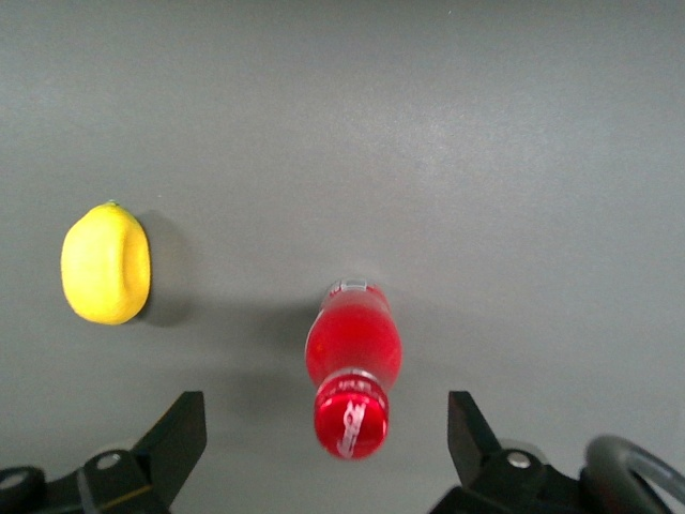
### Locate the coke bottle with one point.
[352, 352]

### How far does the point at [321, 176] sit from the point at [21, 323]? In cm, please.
Approx. 26.0 cm.

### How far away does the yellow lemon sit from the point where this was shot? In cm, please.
Approx. 26.9 cm.

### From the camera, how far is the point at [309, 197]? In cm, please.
Approx. 30.8 cm.

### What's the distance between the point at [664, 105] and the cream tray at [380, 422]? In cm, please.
I'd need a view that shows the cream tray, and this one doesn't.

